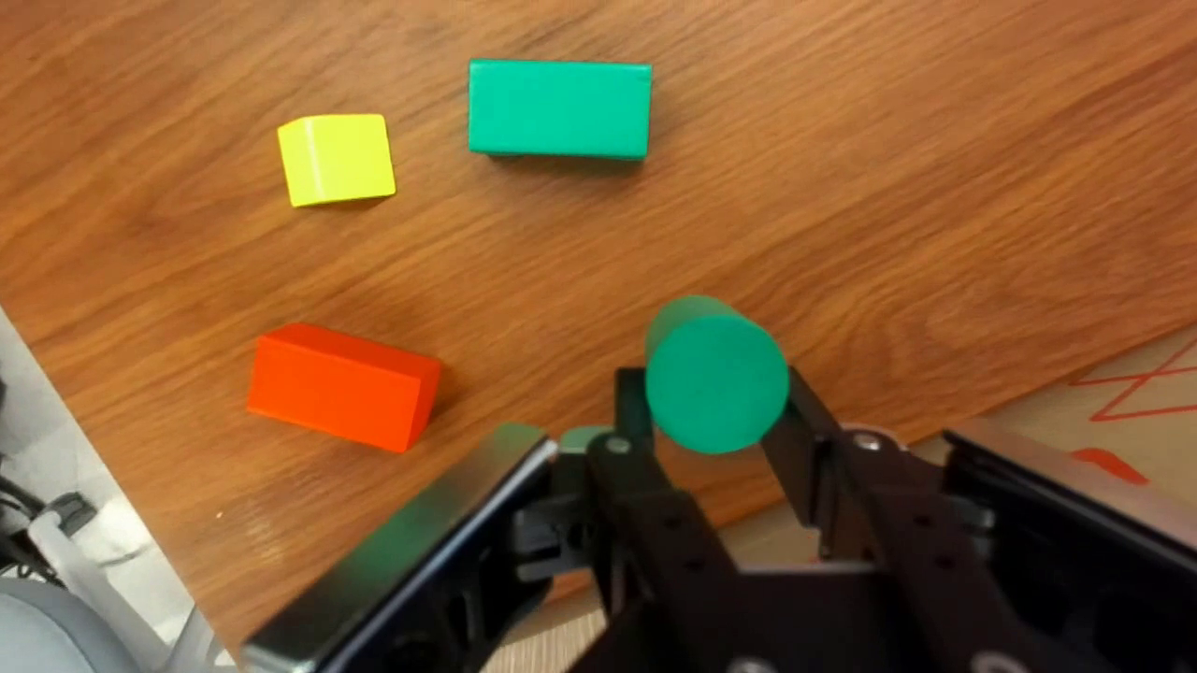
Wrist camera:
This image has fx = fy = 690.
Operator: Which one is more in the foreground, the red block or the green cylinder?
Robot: The green cylinder.
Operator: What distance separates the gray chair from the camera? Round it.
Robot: 71cm.
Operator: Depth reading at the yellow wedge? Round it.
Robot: 24cm.
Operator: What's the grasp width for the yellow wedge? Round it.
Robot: 4cm.
